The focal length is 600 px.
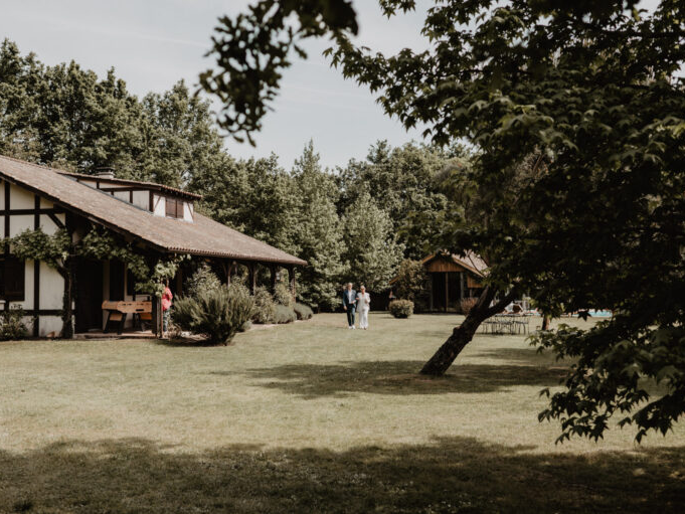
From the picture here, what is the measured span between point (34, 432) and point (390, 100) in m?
6.20

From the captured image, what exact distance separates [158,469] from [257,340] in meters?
14.0

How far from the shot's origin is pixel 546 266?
474cm

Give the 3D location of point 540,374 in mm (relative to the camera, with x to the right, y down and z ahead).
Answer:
(4408, 2620, 13410)

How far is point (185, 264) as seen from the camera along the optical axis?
23.1 m

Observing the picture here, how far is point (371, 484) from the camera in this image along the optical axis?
588 centimetres

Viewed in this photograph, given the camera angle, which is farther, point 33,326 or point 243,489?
point 33,326

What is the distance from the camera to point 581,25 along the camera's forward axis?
15.4 ft

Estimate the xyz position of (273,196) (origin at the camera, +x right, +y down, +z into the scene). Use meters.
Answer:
(-4.43, -3.85, 37.96)

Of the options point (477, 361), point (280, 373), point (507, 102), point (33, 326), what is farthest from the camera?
point (33, 326)

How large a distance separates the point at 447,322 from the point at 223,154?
2286 centimetres

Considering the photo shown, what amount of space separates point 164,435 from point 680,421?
7.21 metres

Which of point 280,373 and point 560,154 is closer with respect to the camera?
point 560,154

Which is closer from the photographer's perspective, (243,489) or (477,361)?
(243,489)

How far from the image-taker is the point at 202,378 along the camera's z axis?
1230 centimetres

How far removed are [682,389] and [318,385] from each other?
326 inches

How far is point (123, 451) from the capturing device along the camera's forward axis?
22.5 feet

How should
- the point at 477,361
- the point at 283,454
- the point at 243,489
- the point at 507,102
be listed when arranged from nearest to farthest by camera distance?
1. the point at 507,102
2. the point at 243,489
3. the point at 283,454
4. the point at 477,361

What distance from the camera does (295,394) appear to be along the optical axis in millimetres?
10607

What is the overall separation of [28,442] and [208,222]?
25.4 metres

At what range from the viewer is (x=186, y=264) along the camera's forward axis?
76.4ft

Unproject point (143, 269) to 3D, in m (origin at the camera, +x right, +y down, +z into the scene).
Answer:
(-6.44, 0.39, 19.13)

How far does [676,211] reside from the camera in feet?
15.2
